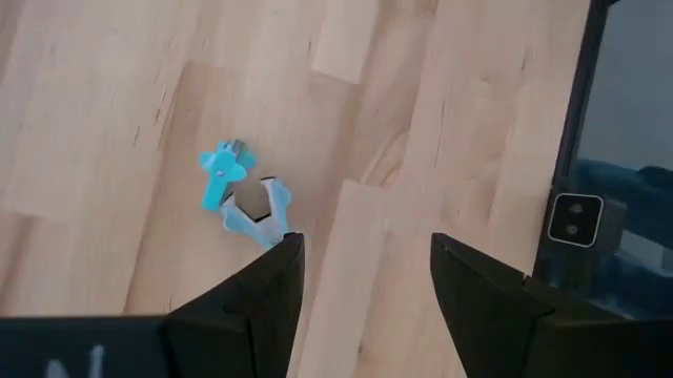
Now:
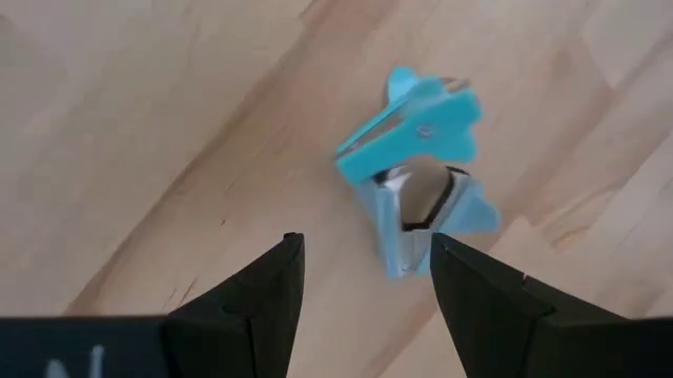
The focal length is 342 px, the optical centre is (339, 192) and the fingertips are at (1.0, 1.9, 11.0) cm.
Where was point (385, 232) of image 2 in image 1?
[237, 227]
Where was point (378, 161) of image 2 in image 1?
[215, 195]
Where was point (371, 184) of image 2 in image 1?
[219, 207]
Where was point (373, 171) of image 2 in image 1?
[218, 200]
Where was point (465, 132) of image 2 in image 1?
[235, 164]
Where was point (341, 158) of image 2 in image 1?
[202, 202]
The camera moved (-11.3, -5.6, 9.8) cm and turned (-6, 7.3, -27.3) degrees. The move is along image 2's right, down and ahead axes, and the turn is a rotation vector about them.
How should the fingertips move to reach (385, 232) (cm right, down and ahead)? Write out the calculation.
In image 1: (237, 227)
Lens distortion: small
With the camera's turn undone = (237, 227) rotated by (6, -7.3, 27.3) degrees = (192, 129)
Disparity in x = 192 - 385 = -193 px
Pixels from centre = 192 - 339 = -147 px
Depth = (focal length · move right - pixels from centre · move ahead) / disparity = (342 · (-11.3) - (-147) · 9.8) / (-193) = (-3864.6 - (-1440.6)) / (-193) = -2424 / (-193) = 12.6 cm
Right of the camera = (x - centre x) · depth / focal length = (385 - 339) · 12.6 / 342 = 1.7 cm
Down from the camera = (y - centre y) · depth / focal length = (232 - 192) · 12.6 / 342 = 1.5 cm
Offset = (right, down, depth) - fingertips = (1.7, 1.5, 12.6) - (1.0, 1.9, 11.0) = (0.7, -0.4, 1.6) cm
Between the fingers? no
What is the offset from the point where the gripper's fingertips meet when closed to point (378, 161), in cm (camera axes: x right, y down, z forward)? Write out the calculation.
In image 1: (215, 195)
Lens distortion: small
With the camera's turn undone = (215, 195) rotated by (6, -7.3, 27.3) degrees = (185, 87)
Disparity in x = 185 - 378 = -193 px
Pixels from centre = 185 - 339 = -154 px
Depth = (focal length · move right - pixels from centre · move ahead) / disparity = (342 · (-11.3) - (-154) · 9.8) / (-193) = (-3864.6 - (-1509.2)) / (-193) = -2355.4 / (-193) = 12.2 cm
Right of the camera = (x - centre x) · depth / focal length = (378 - 339) · 12.2 / 342 = 1.4 cm
Down from the camera = (y - centre y) · depth / focal length = (161 - 192) · 12.2 / 342 = -1.1 cm
Offset = (right, down, depth) - fingertips = (1.4, -1.1, 12.2) - (1.0, 1.9, 11.0) = (0.4, -3.0, 1.2) cm
Between the fingers? no
